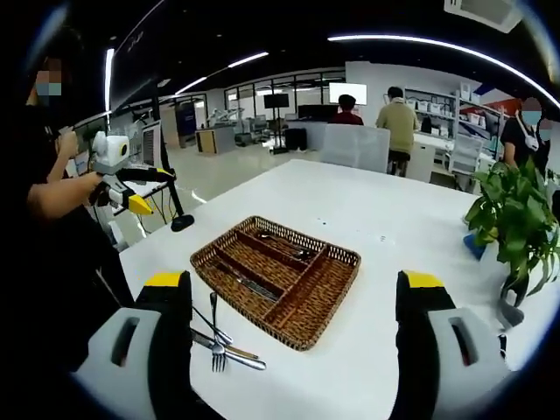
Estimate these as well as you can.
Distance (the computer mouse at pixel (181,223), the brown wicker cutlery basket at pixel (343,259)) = 0.559 m
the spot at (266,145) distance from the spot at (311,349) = 5.388 m
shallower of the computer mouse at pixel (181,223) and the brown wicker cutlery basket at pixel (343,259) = The brown wicker cutlery basket
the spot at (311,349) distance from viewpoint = 0.244 m
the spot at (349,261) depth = 0.420 m
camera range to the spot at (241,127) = 5.509 m
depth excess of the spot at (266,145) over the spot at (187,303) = 5.224 m
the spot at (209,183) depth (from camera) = 3.104 m
